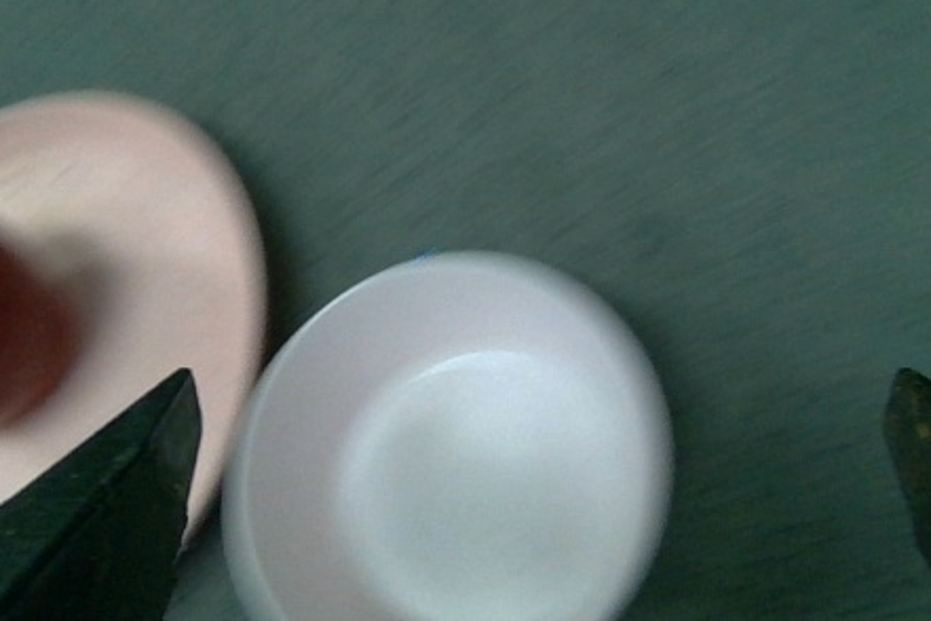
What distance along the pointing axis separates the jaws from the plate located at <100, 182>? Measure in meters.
0.238m
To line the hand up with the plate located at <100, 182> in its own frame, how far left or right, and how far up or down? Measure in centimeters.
left: 16.2cm, down: 10.3cm
